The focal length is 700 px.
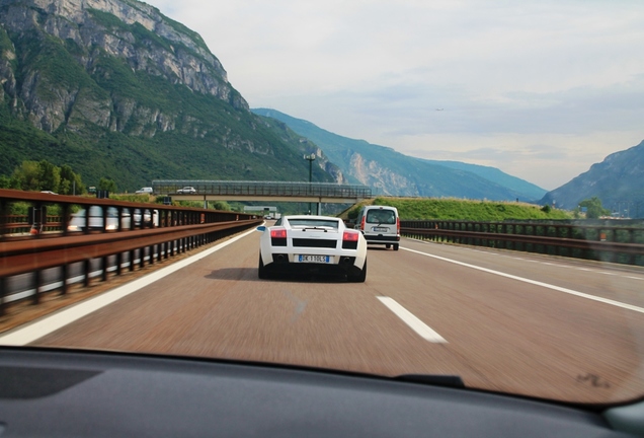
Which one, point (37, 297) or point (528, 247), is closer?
point (37, 297)

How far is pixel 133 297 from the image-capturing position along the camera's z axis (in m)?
8.91

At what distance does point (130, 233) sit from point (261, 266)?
221cm

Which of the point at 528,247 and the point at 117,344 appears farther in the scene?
the point at 528,247

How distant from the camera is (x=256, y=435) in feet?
8.09

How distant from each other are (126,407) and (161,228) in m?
11.4

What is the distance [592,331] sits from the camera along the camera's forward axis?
7250 millimetres

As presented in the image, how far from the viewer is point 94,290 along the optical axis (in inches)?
377

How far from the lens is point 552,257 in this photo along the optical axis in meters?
23.6

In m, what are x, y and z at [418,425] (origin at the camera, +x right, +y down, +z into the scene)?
(0.37, 0.78, 2.63)

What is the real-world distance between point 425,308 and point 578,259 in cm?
1560

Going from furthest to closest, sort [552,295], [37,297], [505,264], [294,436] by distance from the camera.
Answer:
[505,264] > [552,295] > [37,297] > [294,436]

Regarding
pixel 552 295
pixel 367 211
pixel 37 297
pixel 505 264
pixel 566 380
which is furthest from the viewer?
pixel 367 211

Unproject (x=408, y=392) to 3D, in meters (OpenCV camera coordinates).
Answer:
(0.37, 0.75, 2.99)

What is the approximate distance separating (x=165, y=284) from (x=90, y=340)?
476 centimetres

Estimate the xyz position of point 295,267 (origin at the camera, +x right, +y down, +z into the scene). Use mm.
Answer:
(-442, 793, 11484)

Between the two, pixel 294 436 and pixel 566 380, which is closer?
pixel 294 436

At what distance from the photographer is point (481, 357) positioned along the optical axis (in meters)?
5.48

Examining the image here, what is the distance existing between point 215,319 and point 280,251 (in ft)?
14.4

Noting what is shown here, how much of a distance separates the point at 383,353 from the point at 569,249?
64.4 ft

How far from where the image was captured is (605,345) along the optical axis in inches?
250

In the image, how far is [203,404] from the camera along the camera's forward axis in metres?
2.73

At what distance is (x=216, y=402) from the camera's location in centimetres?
276
